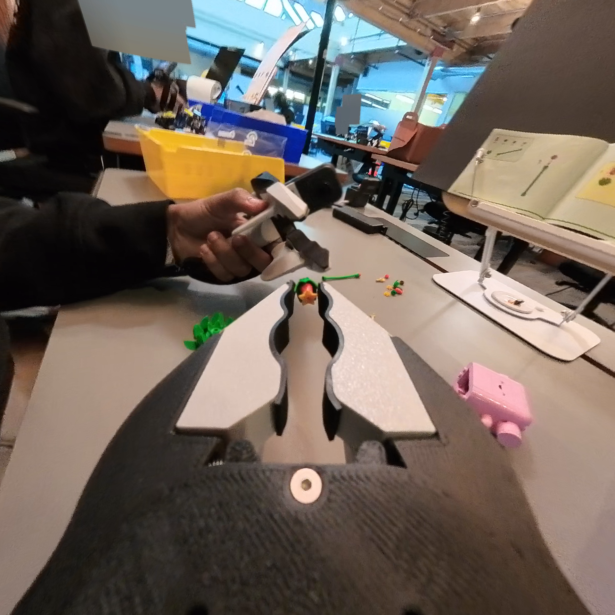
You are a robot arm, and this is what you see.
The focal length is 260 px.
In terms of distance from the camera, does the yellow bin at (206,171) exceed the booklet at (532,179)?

Yep.

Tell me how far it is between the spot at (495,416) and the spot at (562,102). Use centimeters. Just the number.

41.3

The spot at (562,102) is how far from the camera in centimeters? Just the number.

33.3

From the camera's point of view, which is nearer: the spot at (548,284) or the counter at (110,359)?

counter at (110,359)

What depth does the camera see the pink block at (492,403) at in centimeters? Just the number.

21.0

